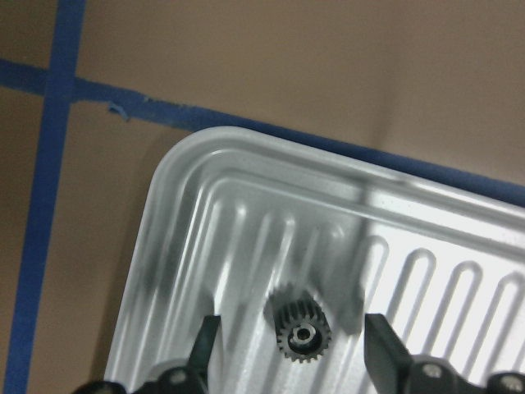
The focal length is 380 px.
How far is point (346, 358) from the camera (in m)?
0.158
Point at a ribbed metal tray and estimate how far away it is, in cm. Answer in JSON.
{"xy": [254, 213], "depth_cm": 14.8}
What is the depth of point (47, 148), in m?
0.146
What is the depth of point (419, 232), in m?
0.150
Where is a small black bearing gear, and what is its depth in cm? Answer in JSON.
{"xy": [303, 332], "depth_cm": 14.8}
